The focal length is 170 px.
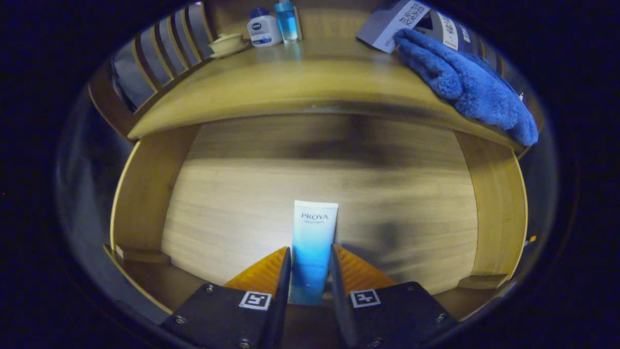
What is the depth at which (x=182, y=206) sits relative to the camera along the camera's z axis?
0.657 feet

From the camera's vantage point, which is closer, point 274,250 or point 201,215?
point 274,250

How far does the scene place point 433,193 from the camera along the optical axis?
0.174m

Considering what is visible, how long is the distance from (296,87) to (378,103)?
60mm

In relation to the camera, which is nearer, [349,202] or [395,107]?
[395,107]

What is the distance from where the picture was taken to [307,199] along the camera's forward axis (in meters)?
0.189

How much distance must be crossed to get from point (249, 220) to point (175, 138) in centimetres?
19.9

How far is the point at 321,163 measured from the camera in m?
0.208

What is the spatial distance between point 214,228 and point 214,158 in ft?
0.396

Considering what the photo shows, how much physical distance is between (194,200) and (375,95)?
0.256m

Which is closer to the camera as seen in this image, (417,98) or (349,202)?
(417,98)

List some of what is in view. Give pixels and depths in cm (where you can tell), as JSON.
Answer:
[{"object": "blue fluffy cloth", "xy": [468, 85]}, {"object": "printed card", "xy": [396, 23]}, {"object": "white-and-blue tube", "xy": [312, 240], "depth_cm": 14.3}, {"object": "blue cap", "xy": [257, 13]}, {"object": "blue pump bottle", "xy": [287, 19]}, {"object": "pale dish", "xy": [226, 42]}]

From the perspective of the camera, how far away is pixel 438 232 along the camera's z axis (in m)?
0.152

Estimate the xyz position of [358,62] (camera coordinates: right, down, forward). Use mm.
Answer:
(51, -140, 140)

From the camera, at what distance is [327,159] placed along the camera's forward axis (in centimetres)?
21.0

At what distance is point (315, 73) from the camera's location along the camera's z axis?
125 millimetres

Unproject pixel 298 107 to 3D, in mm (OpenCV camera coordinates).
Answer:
(-7, -51, 103)

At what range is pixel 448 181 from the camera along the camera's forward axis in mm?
179
